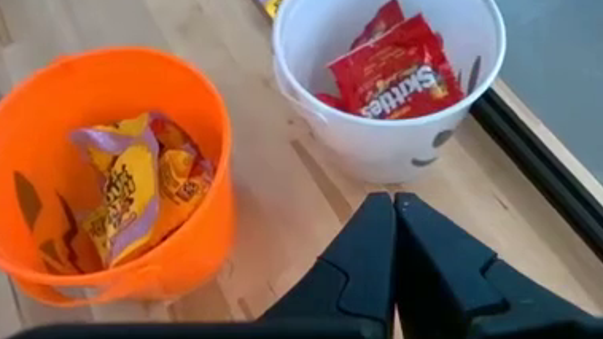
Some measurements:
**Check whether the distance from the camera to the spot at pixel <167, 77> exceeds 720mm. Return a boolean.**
false

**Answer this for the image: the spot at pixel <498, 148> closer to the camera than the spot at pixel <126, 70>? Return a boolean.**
false

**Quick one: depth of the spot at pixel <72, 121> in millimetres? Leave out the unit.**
351

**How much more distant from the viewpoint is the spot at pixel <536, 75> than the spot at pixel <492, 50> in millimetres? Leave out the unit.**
1135

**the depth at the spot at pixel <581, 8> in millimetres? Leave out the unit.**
1542

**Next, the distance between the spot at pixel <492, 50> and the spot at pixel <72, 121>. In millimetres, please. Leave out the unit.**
277

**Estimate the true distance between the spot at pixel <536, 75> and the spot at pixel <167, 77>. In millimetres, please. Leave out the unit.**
1376

